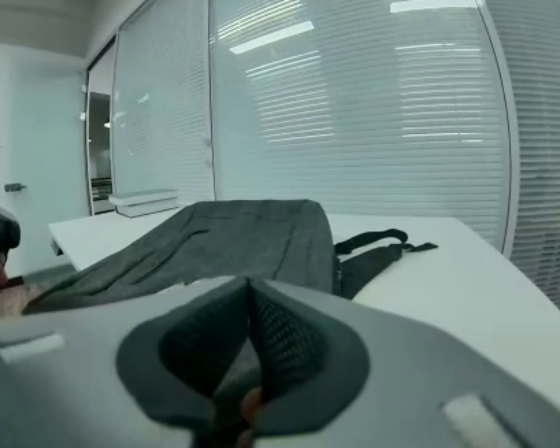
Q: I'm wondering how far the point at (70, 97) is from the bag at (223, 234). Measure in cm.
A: That's roughly 265.9 cm.
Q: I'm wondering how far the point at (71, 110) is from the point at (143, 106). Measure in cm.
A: That's roughly 147.7 cm.
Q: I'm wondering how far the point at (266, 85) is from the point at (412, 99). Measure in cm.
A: That's roughly 50.7 cm.
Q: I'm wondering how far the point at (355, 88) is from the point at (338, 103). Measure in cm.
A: That's roughly 7.2 cm.
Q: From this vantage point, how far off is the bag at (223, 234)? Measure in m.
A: The depth is 0.353 m.
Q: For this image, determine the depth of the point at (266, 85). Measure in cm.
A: Approximately 65.6 cm.
